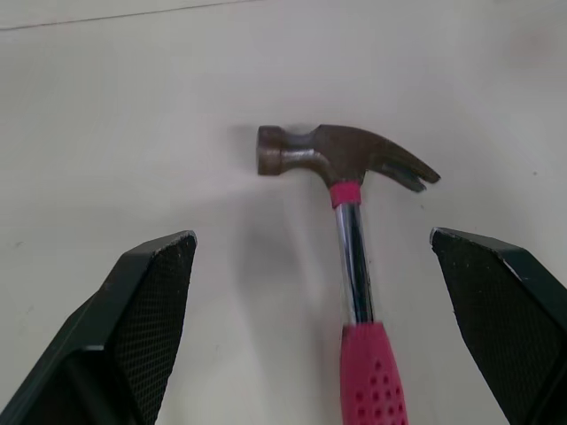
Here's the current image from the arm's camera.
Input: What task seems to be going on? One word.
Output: Grasping
Input: Which is closer: the spot at pixel [120, 301], the spot at pixel [330, 298]?
Output: The spot at pixel [120, 301]
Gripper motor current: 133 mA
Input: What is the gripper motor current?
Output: The gripper motor current is 133 mA.
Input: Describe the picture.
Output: A claw hammer with a pink grip and a shiny metal shaft lies on a pale surface between two dark gripper fingers.
Input: Which of the spot at pixel [231, 124] or the spot at pixel [322, 364] is the shorter distance from the camera?
Output: The spot at pixel [322, 364]
Input: How far away does the spot at pixel [131, 251] sit from the point where this was shot? A rough figure will do.
Output: 0.08 meters
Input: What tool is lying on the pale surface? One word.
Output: Hammer
Input: quick q: the red-handled hammer located at [350, 222] under 0.3 meters from the cam?
Output: Yes
